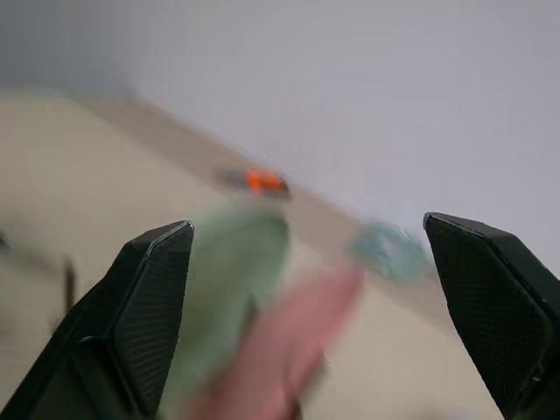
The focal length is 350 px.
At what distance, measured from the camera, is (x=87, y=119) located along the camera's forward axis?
77.0cm

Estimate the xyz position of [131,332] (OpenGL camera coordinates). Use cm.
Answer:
(-2.6, -2.2, -6.3)

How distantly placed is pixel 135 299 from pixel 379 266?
538 millimetres

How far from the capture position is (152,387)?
7.1 cm

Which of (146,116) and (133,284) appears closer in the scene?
(133,284)

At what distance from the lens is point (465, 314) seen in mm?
82

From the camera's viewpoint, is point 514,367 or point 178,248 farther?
point 178,248

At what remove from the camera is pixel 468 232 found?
0.079 metres

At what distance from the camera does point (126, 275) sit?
0.066m

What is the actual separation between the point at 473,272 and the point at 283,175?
2.390 feet

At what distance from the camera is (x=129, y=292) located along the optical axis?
63mm

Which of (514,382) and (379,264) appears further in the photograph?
(379,264)

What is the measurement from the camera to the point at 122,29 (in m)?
0.864

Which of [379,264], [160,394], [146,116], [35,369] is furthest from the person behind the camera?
[146,116]

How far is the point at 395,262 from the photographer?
0.582 meters

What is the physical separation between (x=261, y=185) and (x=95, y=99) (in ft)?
1.588

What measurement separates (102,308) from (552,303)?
0.078 meters

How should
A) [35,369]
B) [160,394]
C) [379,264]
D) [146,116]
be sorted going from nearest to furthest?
[35,369]
[160,394]
[379,264]
[146,116]

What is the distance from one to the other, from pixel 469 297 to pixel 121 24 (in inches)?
40.07

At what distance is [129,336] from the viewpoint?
0.203 feet

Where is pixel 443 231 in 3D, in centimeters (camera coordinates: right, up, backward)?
(4.5, -0.6, -9.3)

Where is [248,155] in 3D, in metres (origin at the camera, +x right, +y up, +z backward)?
(-0.065, 0.130, -0.826)

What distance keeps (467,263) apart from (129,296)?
73 millimetres
